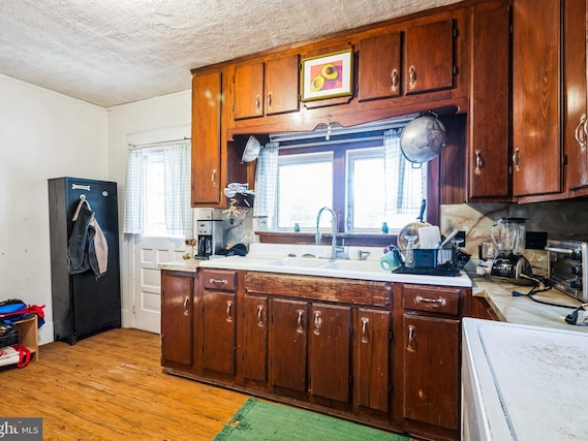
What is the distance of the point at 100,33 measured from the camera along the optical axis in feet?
7.29

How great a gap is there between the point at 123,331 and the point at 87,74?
2.60 m

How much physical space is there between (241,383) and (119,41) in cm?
261

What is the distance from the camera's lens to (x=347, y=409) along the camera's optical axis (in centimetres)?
191

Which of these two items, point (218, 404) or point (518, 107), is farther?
point (218, 404)

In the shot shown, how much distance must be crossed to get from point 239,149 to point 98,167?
2021 millimetres

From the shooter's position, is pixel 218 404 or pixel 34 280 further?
pixel 34 280

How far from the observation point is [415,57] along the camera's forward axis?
1.93 m

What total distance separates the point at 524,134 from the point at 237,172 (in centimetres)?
203

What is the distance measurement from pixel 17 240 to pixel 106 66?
182cm

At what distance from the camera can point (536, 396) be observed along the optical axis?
574mm

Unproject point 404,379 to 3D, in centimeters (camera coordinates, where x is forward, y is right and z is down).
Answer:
(174, 62, 89)

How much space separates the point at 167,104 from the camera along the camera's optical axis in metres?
3.36

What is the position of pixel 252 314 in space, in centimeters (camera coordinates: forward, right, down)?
(216, -28, 64)

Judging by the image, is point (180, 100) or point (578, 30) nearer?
point (578, 30)

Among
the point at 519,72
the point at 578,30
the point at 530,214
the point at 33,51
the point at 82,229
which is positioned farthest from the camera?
the point at 82,229

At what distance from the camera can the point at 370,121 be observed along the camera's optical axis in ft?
6.83

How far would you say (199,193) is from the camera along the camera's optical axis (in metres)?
2.71

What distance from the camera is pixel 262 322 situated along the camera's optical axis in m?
2.13

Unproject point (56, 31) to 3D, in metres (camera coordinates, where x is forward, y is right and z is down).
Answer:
(2.21, -1.63, -1.30)

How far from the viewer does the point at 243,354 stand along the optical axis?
7.21 feet

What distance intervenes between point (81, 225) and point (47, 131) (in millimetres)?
1043

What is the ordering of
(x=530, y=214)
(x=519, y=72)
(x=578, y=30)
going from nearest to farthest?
(x=578, y=30), (x=519, y=72), (x=530, y=214)
